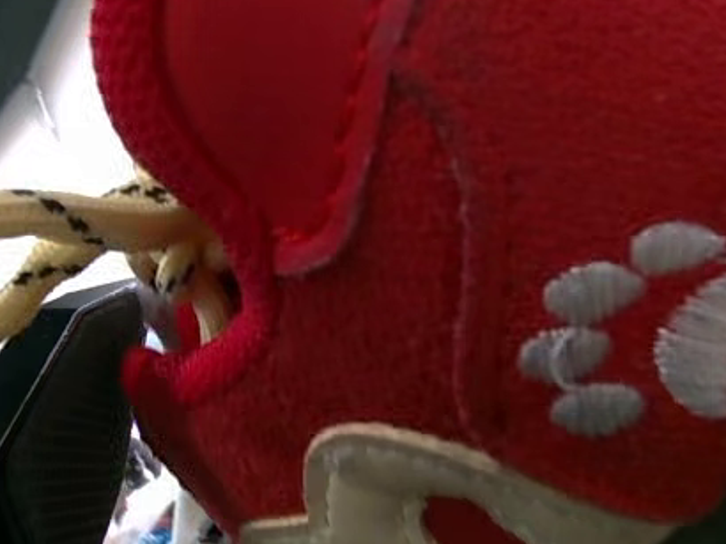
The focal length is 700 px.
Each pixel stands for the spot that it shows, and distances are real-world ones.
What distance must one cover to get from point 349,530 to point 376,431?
0.014m

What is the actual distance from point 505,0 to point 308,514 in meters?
0.056

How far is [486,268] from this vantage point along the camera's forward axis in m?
0.062

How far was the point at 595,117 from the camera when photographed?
0.059m

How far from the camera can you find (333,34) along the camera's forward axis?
0.061 metres

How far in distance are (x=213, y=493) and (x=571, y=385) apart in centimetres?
4.5

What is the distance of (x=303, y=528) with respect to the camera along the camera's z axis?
7.7 cm

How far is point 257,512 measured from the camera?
3.16 inches

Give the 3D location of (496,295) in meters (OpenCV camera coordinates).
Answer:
(0.012, 0.002, 0.062)

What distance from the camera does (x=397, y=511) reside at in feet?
0.239

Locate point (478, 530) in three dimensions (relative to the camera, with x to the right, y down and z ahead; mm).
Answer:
(12, 27, 72)

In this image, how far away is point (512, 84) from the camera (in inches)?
2.33

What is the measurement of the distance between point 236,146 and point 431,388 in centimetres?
3.0

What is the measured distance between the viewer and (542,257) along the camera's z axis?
61 millimetres

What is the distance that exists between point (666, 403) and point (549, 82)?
3.0 cm

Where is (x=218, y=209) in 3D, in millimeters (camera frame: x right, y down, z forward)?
(-14, -6, 66)

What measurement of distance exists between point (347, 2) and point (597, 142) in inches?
0.98

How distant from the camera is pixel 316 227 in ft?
0.214
